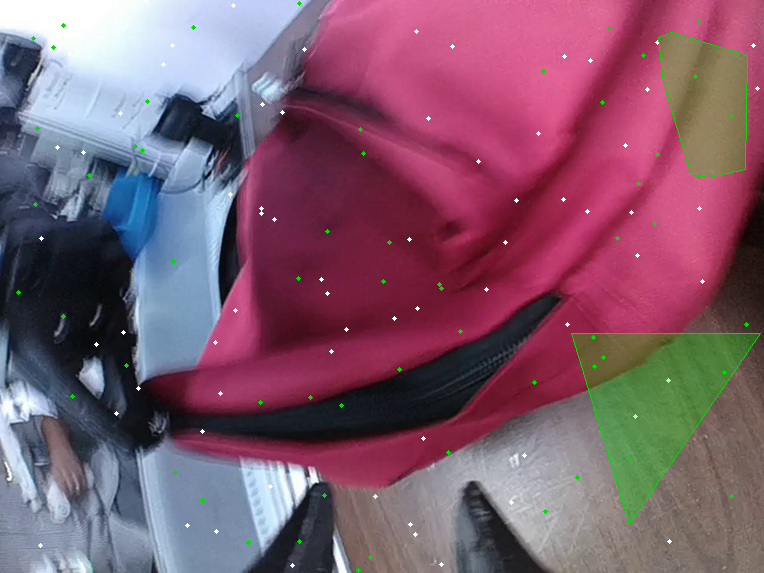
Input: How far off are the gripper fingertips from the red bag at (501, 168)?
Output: approximately 0.125 m
